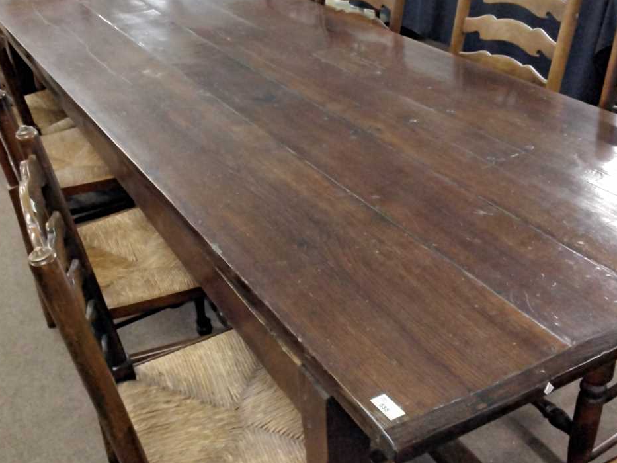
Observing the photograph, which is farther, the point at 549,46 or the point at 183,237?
the point at 549,46

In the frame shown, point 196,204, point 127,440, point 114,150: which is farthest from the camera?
point 114,150

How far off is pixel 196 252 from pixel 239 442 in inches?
12.2

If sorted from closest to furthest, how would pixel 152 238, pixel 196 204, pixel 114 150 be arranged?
pixel 196 204 < pixel 114 150 < pixel 152 238

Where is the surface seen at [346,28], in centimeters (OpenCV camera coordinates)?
(11, -58, 200)

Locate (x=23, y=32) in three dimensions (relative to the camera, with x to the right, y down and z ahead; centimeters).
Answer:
(-85, -59, 206)

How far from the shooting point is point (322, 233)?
107 cm

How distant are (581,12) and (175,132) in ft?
5.84

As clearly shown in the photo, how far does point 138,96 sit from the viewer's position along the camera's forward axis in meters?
1.57

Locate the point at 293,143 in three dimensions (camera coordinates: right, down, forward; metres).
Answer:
(-0.03, -0.17, 1.34)

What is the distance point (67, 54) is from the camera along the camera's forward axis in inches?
73.1

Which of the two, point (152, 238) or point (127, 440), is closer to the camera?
point (127, 440)

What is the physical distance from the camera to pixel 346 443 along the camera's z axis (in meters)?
0.90

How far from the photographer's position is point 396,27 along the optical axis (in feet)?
6.85

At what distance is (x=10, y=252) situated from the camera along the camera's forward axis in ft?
7.80

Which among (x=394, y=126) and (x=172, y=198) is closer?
(x=172, y=198)

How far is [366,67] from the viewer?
5.60 feet

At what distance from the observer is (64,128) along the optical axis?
2177mm

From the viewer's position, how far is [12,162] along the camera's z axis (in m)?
1.51

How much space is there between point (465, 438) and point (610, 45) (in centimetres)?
155

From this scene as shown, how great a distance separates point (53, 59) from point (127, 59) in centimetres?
21

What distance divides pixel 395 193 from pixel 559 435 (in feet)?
2.79

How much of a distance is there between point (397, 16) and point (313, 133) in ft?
2.80
